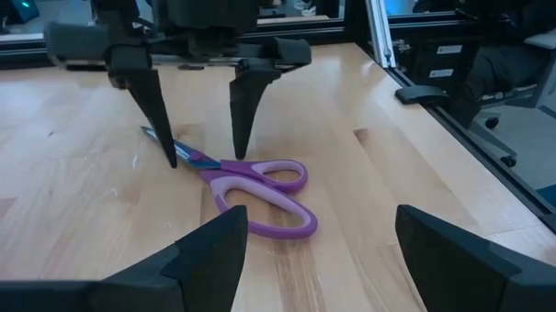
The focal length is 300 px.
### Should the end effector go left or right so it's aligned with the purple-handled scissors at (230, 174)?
left

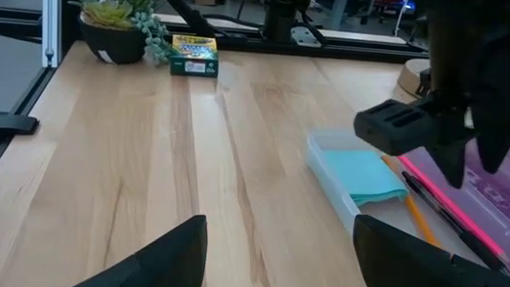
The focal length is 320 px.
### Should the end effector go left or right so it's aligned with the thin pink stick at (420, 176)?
right

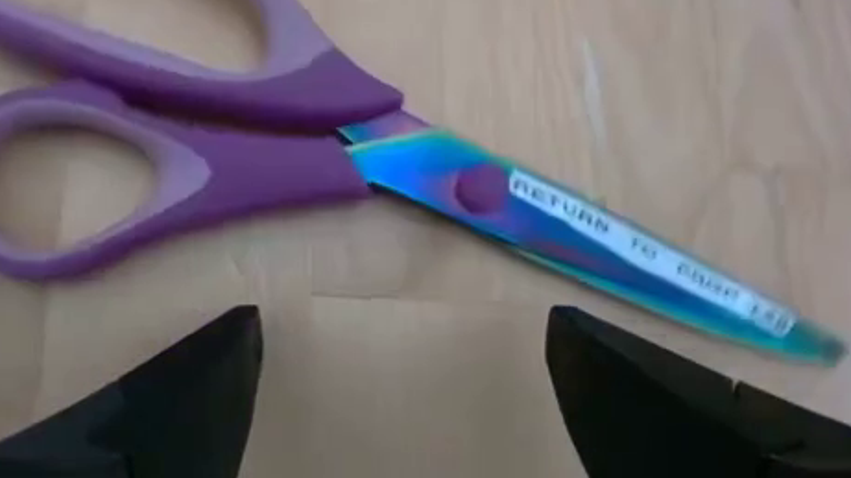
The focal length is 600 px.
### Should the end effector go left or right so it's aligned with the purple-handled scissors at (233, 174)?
left

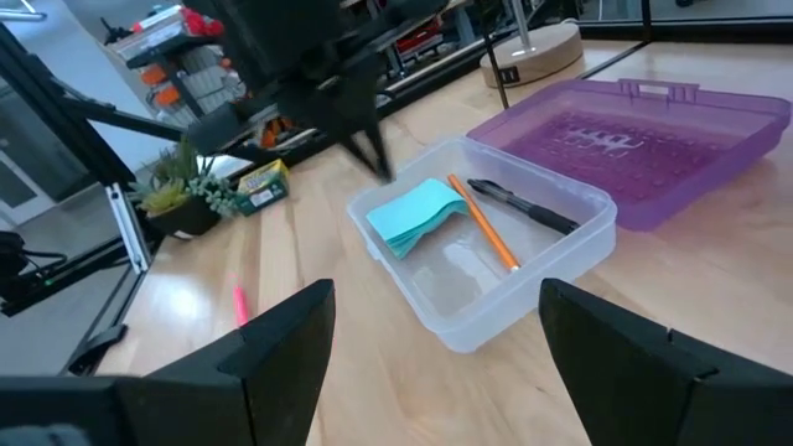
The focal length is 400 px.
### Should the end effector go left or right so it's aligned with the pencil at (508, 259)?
right

